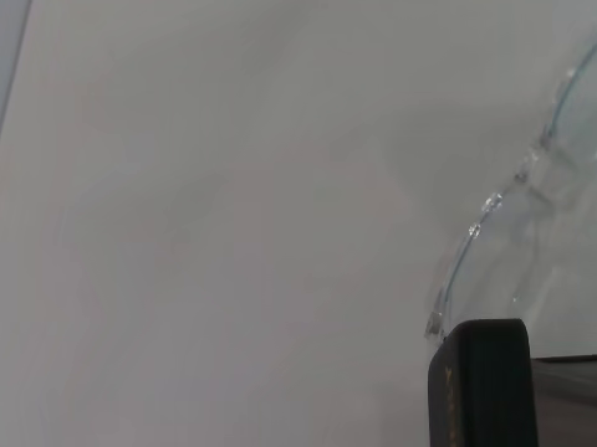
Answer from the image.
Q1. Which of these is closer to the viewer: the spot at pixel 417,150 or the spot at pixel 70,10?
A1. spot at pixel 417,150

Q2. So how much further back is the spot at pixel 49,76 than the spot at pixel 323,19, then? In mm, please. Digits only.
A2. 91

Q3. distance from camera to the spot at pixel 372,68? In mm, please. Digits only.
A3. 404

